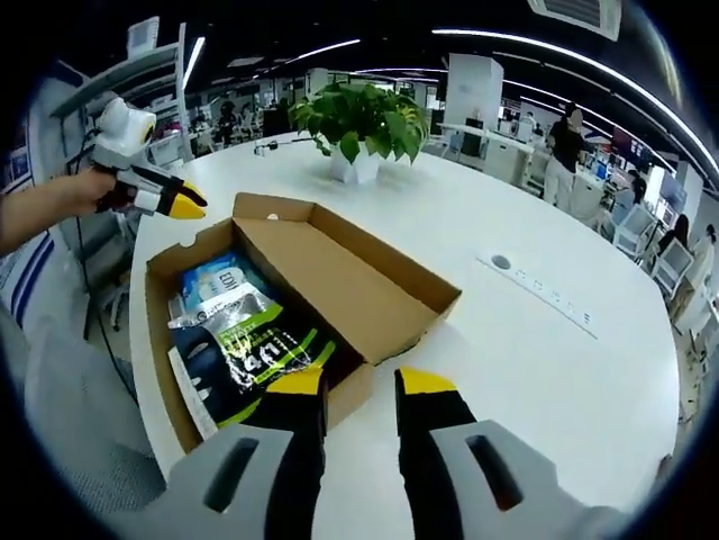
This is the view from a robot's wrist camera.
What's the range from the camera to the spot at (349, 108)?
Roughly 45.3 centimetres.
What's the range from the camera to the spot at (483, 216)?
Roughly 52.5 centimetres.
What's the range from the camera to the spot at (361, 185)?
Roughly 63.5 centimetres.
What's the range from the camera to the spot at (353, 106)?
Roughly 45.5 centimetres.
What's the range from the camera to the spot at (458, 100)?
Roughly 402.1 centimetres.
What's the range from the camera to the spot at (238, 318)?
Roughly 21.3 centimetres.
